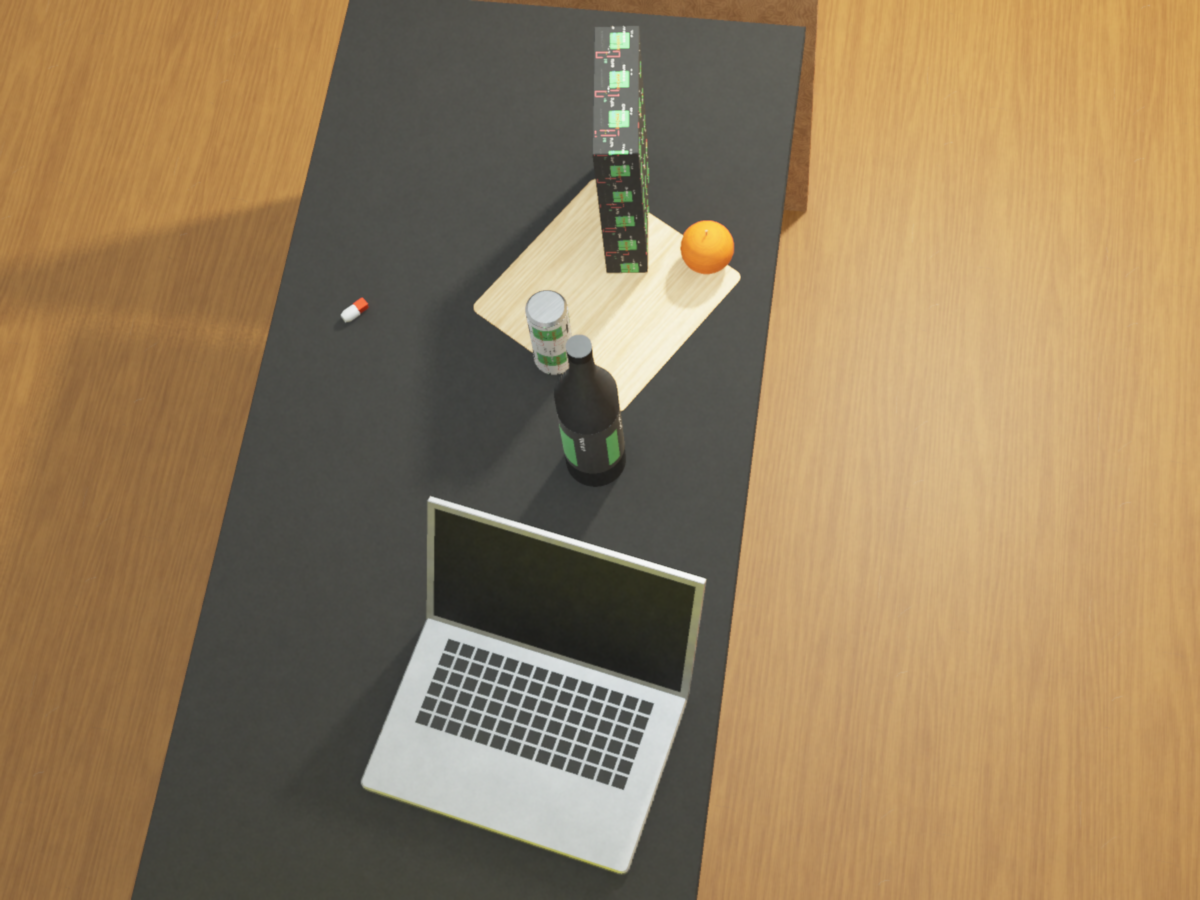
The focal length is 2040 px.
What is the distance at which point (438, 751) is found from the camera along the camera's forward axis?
240.4 centimetres

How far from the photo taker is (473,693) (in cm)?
243.2

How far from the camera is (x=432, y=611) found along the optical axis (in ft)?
8.09

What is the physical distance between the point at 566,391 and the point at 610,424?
81mm

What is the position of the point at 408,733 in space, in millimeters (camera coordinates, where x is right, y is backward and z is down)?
(-227, -2416, 336)

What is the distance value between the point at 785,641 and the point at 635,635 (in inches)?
30.45

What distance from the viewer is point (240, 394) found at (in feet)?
10.96

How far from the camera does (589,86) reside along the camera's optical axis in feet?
9.23

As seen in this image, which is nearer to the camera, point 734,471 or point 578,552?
point 578,552

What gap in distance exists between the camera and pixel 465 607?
2.44 m

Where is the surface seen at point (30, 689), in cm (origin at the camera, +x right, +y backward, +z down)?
(-87.8, -314.2, 36.9)

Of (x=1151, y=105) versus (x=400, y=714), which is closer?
(x=400, y=714)

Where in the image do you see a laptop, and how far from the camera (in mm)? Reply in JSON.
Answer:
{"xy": [540, 687], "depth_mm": 2429}

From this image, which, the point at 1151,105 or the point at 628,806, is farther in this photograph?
the point at 1151,105

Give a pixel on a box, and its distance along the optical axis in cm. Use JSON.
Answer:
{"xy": [620, 148], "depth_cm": 242.9}

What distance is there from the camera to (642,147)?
2.55m

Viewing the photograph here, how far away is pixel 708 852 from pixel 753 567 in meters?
0.45

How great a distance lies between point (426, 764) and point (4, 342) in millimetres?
1399

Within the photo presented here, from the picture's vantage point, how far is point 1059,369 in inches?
128.61
